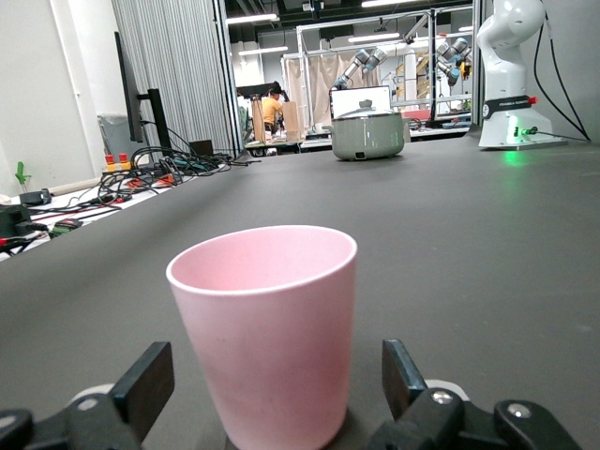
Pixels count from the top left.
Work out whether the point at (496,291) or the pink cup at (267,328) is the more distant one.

point at (496,291)

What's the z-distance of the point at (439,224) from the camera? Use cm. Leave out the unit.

43.4

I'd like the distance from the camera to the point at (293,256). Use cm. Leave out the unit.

17.7

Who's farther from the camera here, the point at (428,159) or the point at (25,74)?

point at (25,74)

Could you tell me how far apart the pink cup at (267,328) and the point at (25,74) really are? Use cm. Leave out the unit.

308.1

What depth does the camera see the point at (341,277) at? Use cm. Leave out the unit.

12.6

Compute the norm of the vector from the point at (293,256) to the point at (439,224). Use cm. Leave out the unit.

30.7

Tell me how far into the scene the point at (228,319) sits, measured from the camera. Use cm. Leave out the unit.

11.7

